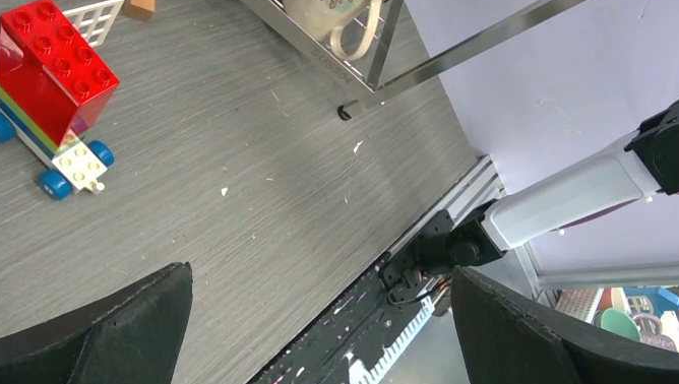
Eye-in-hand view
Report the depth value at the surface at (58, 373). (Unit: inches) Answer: 2.8 inches
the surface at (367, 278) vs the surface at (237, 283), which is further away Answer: the surface at (367, 278)
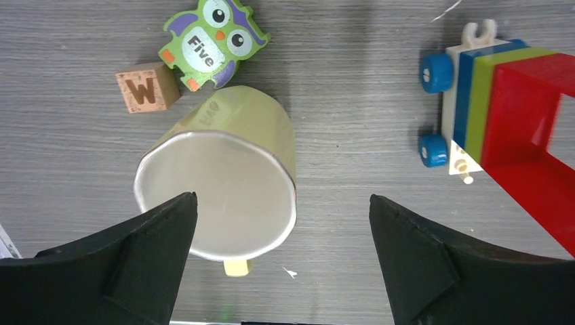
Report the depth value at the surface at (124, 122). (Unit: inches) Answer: 9.9 inches
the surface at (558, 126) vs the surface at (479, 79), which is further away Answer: the surface at (558, 126)
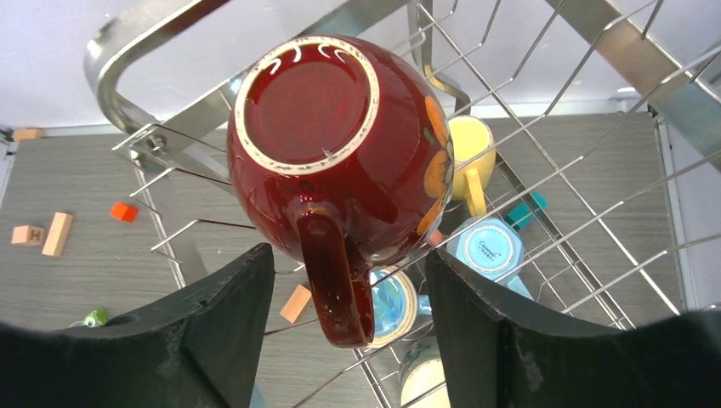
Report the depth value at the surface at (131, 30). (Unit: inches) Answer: 6.6 inches
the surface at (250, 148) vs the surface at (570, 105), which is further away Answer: the surface at (570, 105)
